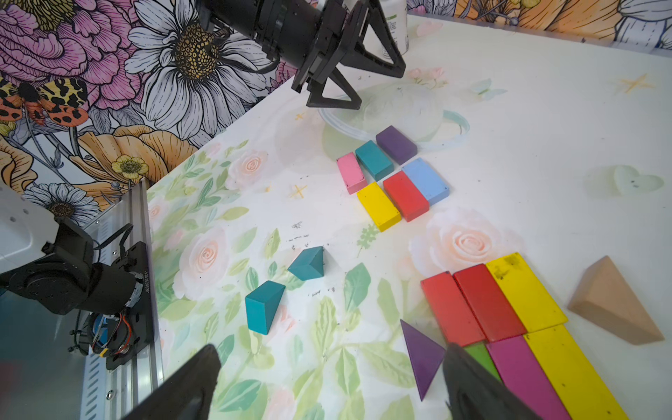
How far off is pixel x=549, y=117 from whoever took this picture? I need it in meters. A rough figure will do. Looks like 0.29 m.
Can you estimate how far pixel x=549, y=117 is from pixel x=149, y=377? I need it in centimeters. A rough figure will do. I get 59 cm.
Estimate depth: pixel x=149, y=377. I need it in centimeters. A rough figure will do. About 30 cm from the camera.
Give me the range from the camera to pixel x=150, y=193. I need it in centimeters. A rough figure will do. Estimated at 53 cm.
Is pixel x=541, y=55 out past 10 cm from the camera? yes
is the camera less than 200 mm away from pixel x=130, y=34 no
